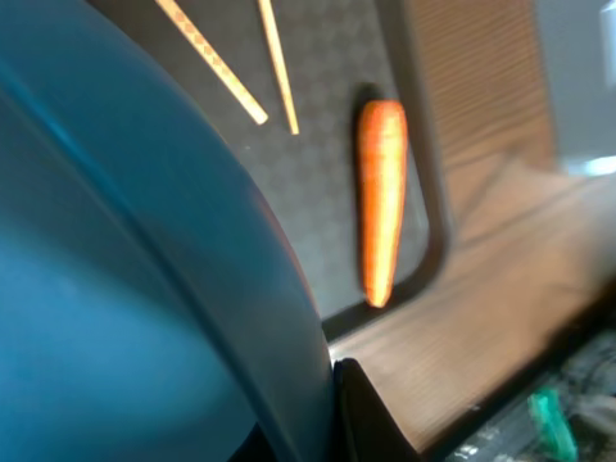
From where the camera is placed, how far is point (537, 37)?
12.77 inches

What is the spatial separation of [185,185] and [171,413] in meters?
0.093

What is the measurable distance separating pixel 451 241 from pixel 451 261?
17 mm

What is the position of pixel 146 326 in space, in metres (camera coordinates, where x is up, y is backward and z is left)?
(-0.027, -0.119, 0.045)

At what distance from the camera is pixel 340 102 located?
270 millimetres

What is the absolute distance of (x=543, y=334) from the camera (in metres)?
0.385

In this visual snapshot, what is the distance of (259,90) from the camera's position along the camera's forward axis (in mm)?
250

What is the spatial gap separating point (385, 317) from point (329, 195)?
0.103 metres

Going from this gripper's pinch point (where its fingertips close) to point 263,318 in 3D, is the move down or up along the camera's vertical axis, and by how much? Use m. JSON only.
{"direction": "up", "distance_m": 0.021}

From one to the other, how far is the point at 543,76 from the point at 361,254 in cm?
21.6

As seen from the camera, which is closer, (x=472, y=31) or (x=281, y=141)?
(x=281, y=141)

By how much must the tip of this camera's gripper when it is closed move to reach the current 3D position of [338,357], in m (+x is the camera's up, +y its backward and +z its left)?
(-0.058, -0.207, -0.019)

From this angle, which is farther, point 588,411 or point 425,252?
point 588,411

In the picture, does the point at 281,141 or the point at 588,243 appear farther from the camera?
the point at 588,243

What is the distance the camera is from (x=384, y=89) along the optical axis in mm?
281

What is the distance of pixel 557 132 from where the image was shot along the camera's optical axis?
0.345 metres

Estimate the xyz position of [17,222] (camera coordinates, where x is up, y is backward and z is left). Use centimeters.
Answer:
(0.2, -11.5, 7.9)

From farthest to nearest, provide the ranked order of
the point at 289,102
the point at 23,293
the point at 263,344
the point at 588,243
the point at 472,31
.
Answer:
the point at 588,243 > the point at 472,31 > the point at 289,102 > the point at 23,293 > the point at 263,344

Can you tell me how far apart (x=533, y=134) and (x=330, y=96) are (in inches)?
7.43

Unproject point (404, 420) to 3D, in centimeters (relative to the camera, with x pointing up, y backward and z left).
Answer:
(-15.6, -33.9, -8.0)

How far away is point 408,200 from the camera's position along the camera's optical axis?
0.302 meters

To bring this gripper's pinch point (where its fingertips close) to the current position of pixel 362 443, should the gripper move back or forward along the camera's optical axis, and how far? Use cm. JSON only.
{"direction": "back", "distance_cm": 3.7}

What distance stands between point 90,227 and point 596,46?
0.347 meters

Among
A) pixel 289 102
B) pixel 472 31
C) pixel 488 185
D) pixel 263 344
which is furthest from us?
pixel 488 185

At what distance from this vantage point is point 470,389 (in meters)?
0.362

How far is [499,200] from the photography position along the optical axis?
0.339 m

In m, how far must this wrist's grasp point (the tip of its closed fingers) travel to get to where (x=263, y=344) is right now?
0.039
